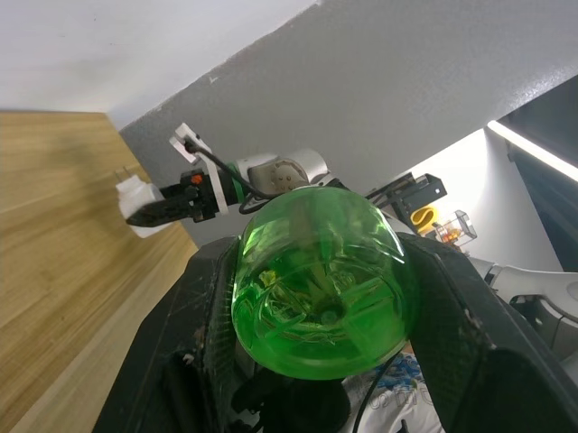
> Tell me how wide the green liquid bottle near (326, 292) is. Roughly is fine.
4cm or so.
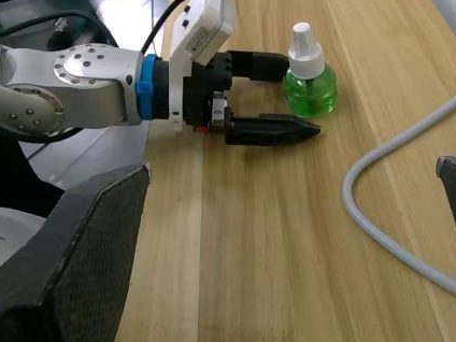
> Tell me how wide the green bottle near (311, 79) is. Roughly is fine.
4cm or so.
